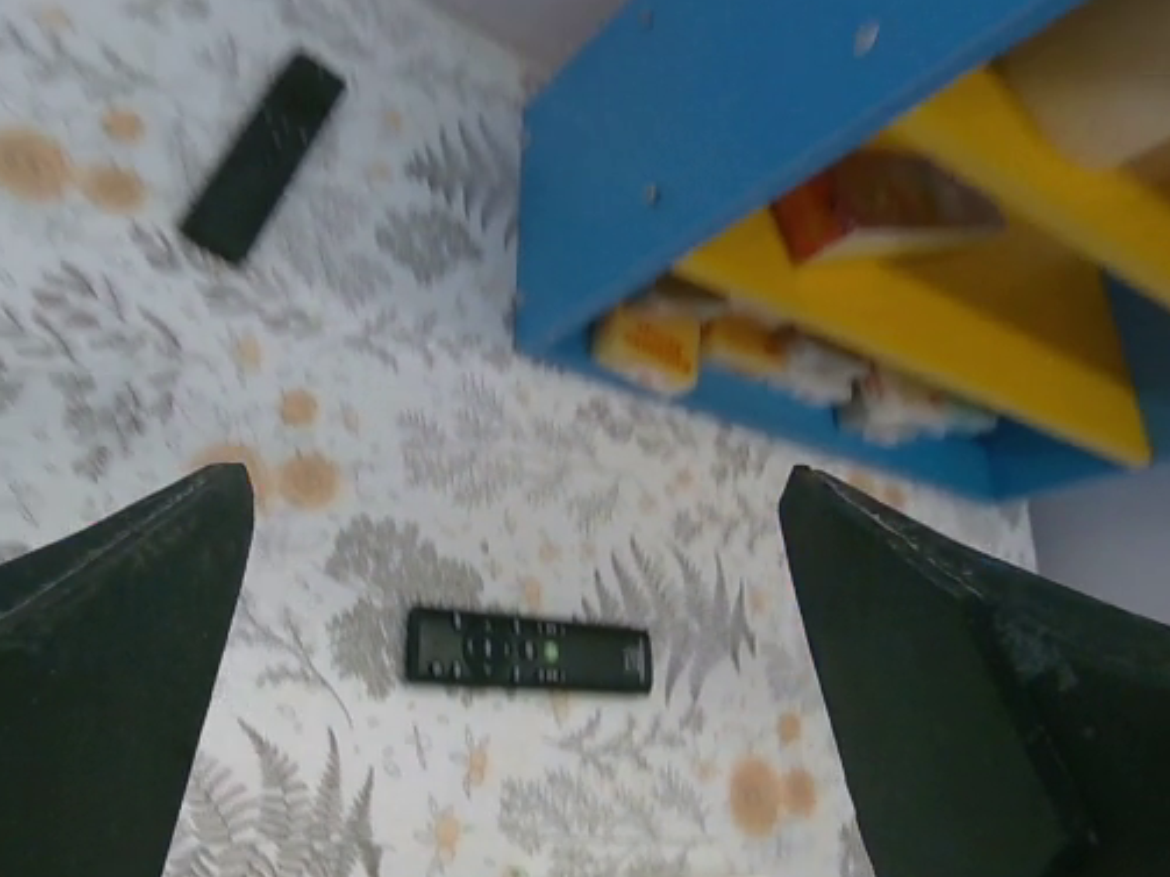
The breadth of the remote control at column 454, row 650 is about 3.4 cm.
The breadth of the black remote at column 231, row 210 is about 3.4 cm.
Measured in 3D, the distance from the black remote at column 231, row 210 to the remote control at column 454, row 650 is 25.4 cm.
